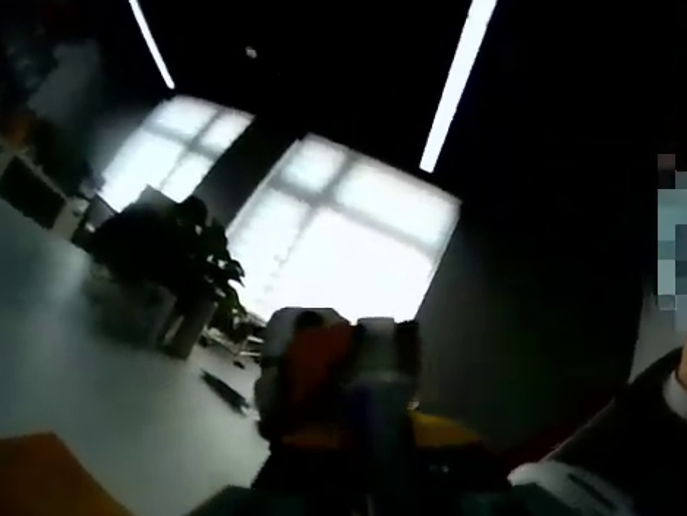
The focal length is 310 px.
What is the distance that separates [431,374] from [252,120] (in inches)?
131.46

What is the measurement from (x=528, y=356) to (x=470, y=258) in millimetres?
1008

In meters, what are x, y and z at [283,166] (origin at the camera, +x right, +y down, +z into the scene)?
(-0.639, -0.955, 3.081)

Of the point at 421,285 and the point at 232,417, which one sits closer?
the point at 232,417

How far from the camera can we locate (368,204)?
288.8 cm

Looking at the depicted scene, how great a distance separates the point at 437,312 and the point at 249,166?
2384 mm

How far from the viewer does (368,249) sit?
2717 mm

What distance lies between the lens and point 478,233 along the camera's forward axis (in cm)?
267.2

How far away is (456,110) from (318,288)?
1769 millimetres

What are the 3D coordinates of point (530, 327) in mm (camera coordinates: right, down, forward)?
(1557, 566, 2175)

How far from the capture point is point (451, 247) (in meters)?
2.67

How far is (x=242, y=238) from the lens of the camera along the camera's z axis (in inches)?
110.27

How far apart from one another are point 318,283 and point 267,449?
85.13 inches

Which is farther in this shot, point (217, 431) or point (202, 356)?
point (202, 356)

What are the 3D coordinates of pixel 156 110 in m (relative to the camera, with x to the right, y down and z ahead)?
(-2.928, -2.276, 3.675)

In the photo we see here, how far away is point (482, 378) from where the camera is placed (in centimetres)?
210.7

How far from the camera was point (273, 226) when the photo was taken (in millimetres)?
2833

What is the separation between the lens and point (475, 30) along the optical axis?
1215 mm

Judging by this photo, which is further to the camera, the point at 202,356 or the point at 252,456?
the point at 202,356

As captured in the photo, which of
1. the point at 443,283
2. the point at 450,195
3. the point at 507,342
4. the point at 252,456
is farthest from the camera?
the point at 450,195

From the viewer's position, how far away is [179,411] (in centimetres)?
40.7

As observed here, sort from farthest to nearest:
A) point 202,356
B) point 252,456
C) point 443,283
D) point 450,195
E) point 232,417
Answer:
point 450,195 > point 443,283 > point 202,356 > point 232,417 > point 252,456

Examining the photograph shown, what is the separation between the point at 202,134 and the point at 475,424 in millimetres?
4196
